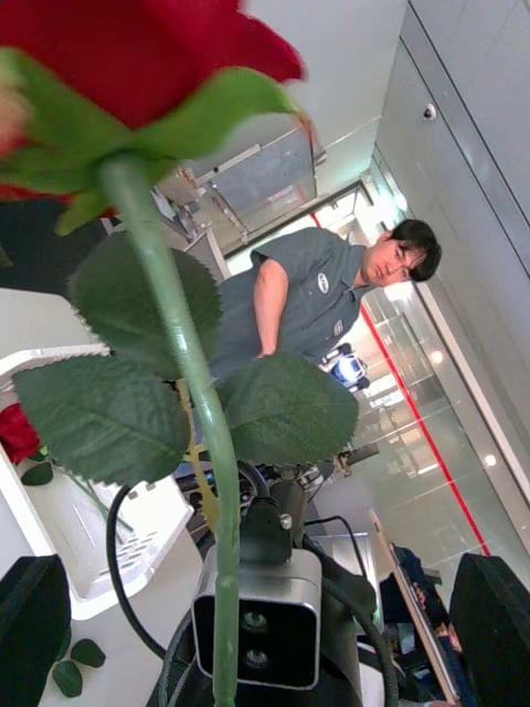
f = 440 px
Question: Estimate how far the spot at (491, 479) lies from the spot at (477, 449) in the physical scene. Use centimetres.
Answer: 36.1

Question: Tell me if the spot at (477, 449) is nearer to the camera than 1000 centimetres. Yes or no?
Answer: yes

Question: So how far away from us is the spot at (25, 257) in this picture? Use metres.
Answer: 2.316

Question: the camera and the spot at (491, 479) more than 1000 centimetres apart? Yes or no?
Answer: no

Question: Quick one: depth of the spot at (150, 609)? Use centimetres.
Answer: 76.1

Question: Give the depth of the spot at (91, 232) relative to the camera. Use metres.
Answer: 3.298

